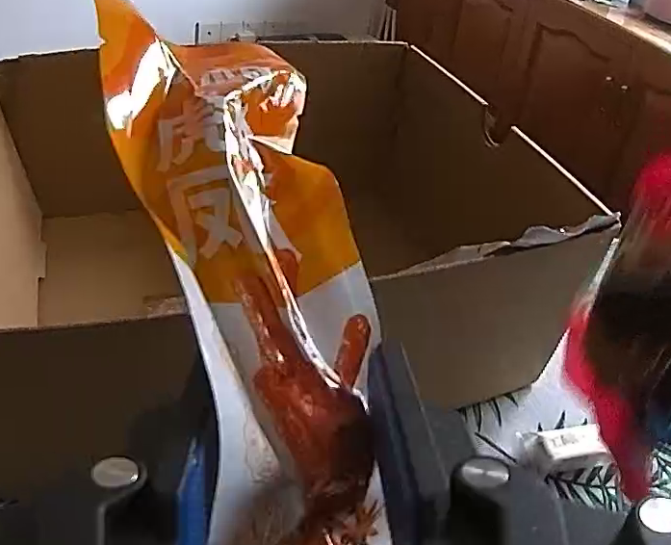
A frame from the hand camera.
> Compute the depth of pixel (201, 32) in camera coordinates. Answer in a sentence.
From the lens, pixel (201, 32) is about 76.7in away.
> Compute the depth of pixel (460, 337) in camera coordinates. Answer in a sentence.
From the lens, pixel (460, 337) is about 10.3in away.
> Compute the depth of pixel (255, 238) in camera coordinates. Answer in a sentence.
From the lens, pixel (255, 238) is about 4.5in away.
